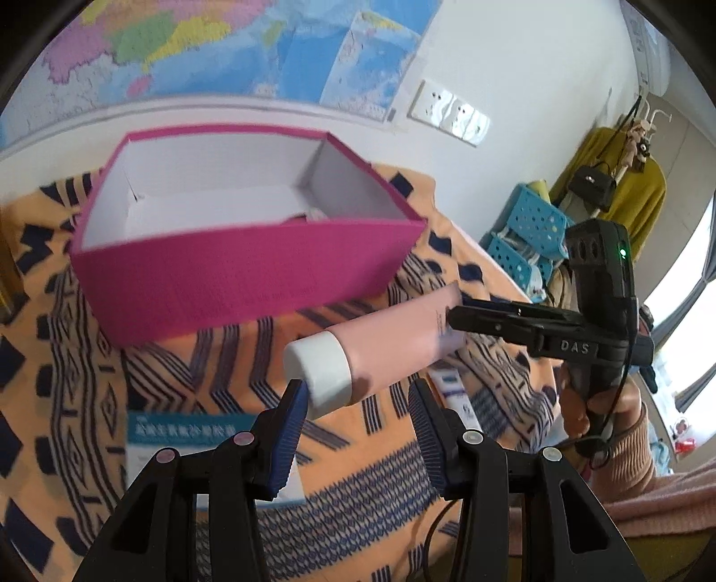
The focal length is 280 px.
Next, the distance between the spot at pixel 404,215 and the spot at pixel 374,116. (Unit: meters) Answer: 0.267 meters.
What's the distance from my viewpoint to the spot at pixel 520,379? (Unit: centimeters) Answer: 30.0 centimeters.
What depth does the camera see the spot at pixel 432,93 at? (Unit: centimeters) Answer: 37.6 centimeters.
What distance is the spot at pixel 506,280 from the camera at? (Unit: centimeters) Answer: 47.1 centimeters.
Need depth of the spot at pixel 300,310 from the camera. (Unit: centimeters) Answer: 25.9 centimeters.
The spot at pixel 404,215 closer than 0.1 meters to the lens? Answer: No.
